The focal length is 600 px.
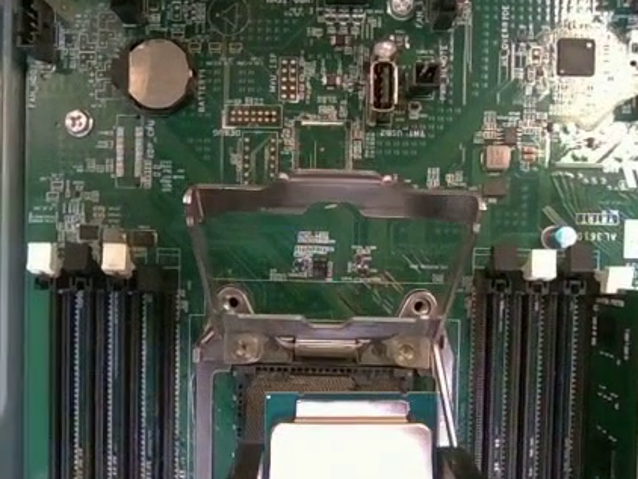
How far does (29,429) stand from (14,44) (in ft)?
0.37

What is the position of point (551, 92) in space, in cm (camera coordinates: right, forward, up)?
(6.8, 17.9, 4.3)

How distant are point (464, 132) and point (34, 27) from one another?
0.13m

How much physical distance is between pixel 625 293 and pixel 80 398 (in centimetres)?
15.5

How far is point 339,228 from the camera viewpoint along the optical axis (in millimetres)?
177

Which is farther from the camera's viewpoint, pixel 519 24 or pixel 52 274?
pixel 519 24

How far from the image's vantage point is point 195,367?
17.3 cm

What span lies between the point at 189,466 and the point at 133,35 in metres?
0.13

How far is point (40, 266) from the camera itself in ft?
0.52

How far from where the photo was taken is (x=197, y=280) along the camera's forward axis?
0.18 metres

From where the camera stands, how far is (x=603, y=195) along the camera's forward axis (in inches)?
7.01

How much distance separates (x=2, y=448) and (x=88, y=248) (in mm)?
67

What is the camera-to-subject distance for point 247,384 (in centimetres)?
17.2

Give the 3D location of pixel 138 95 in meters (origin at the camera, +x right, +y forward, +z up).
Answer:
(-0.052, 0.173, 0.041)

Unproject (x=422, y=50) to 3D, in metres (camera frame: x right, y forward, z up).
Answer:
(0.030, 0.179, 0.055)

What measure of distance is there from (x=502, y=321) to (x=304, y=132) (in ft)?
0.26

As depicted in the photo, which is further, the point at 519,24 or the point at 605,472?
the point at 519,24

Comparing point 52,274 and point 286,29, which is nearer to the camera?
point 52,274

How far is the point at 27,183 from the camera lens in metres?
0.18

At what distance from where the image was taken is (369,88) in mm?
167

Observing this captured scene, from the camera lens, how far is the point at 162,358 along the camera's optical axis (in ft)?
0.57
